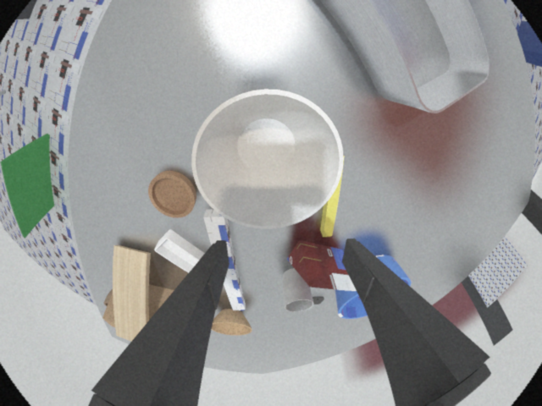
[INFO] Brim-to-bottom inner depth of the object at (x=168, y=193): 0.6 cm
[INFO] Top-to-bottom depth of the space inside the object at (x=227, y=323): 2.8 cm
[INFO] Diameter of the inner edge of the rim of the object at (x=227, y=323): 7.7 cm
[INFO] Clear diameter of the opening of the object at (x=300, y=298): 3.6 cm
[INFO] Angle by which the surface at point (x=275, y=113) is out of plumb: 30 degrees
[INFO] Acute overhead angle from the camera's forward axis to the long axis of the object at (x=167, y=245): 36 degrees
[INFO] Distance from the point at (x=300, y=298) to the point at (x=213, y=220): 14.1 cm
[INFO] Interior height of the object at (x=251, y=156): 4.8 cm
